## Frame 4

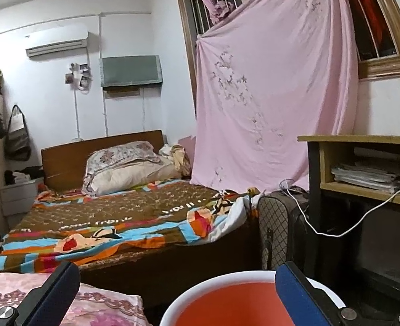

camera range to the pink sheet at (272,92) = 4 feet
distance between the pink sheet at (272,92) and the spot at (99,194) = 5 feet
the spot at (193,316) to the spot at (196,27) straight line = 7 feet
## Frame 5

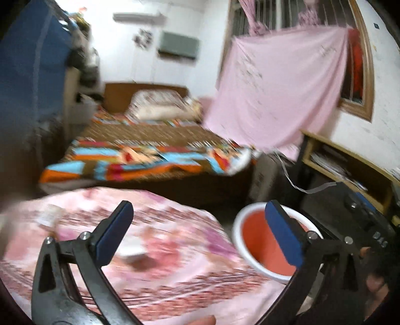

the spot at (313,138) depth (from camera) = 2 feet
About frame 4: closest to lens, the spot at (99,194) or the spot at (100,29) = the spot at (99,194)
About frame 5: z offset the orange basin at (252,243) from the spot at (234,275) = 1 foot
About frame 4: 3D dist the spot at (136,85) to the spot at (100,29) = 3 feet
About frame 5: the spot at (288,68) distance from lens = 3 feet
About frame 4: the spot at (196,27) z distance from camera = 6 feet
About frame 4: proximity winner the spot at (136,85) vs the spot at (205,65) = the spot at (205,65)
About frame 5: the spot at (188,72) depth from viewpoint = 8 feet
